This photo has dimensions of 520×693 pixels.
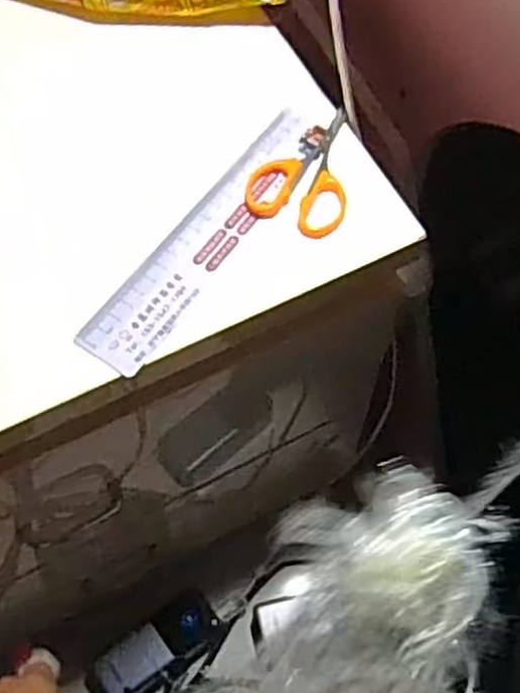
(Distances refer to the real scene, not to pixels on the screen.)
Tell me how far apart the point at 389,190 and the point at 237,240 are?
0.309 ft

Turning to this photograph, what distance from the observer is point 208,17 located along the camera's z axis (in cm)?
51.6

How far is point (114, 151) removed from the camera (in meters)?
0.608

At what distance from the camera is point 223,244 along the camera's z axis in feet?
1.430

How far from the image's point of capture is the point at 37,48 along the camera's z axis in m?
0.577

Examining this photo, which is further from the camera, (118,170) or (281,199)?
(118,170)

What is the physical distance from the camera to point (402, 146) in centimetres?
56.4

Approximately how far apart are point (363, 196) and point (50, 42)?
280 mm

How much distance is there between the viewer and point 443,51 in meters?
0.491

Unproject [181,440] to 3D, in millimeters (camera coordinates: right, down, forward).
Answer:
(-87, 106, 859)

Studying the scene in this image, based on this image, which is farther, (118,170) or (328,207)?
(118,170)

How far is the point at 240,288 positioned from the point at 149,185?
23.1 cm

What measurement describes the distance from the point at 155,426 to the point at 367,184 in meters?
0.506

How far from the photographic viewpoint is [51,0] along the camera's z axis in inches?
20.25

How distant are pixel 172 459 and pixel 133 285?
458 mm

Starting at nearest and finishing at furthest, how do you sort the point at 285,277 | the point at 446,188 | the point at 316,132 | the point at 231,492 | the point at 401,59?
the point at 285,277, the point at 316,132, the point at 401,59, the point at 446,188, the point at 231,492

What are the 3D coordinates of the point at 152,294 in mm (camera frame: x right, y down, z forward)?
(-57, -27, 421)

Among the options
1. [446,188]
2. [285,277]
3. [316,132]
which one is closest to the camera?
[285,277]

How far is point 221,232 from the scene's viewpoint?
0.440 meters

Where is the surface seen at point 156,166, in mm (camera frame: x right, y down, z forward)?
(-80, -141, 619)

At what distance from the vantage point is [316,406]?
0.883 meters

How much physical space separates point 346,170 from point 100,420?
203 mm

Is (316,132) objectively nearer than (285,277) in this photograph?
No
